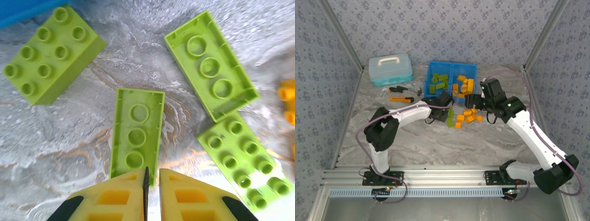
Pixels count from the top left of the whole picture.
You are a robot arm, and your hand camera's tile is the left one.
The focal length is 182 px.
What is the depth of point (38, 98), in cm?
11.8
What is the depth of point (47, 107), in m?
0.138
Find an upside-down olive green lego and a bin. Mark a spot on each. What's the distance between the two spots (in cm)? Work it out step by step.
Upside-down olive green lego: at (137, 129), depth ≈ 11.8 cm
Bin: at (25, 10), depth ≈ 10.8 cm
Gap across the image ≈ 9.9 cm
Depth gap = 11.8 − 10.8 = 1.0 cm
Total distance = √(gap across the image² + depth gap²) = √(9.9² + 1.0²) = 10.0 cm
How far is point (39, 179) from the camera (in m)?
0.141
